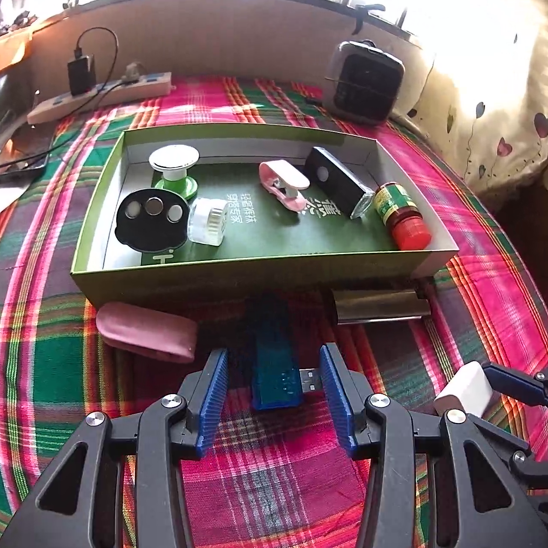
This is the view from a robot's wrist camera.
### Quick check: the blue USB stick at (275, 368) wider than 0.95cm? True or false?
true

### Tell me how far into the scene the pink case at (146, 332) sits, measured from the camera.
10.3cm

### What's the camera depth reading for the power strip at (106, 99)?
26.9cm

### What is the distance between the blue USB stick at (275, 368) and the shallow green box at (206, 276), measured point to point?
5.3cm

